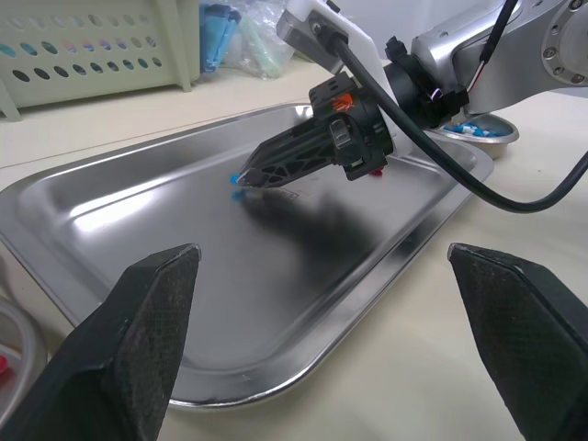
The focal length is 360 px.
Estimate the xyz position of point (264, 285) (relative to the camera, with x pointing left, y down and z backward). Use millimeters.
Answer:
(17, 32, -181)

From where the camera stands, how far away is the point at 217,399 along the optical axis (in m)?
0.106

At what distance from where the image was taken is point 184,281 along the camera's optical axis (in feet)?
0.297

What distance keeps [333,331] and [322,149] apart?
4.65 inches

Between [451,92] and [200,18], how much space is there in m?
0.471

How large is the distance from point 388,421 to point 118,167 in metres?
0.231

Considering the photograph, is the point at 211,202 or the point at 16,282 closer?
the point at 16,282

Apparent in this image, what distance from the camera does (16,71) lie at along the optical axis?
365 mm

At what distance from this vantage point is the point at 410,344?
15.4 centimetres

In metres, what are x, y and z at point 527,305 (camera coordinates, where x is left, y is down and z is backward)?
(-0.044, 0.016, -0.070)

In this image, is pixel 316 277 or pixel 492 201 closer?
pixel 492 201

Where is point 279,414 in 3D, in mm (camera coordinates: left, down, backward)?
(6, 67, -125)

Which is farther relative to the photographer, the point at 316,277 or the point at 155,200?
the point at 155,200

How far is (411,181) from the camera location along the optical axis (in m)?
0.289

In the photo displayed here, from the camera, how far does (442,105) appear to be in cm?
20.7

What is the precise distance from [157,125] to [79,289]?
0.273m

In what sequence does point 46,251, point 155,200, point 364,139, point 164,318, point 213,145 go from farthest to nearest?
1. point 213,145
2. point 155,200
3. point 364,139
4. point 46,251
5. point 164,318

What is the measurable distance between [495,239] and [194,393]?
0.198 meters

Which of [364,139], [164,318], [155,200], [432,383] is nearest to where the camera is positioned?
[164,318]

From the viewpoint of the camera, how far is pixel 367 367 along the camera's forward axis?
0.144m

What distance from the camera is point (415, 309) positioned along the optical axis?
0.171 m

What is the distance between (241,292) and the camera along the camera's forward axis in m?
0.176

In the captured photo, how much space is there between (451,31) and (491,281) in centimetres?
16.9
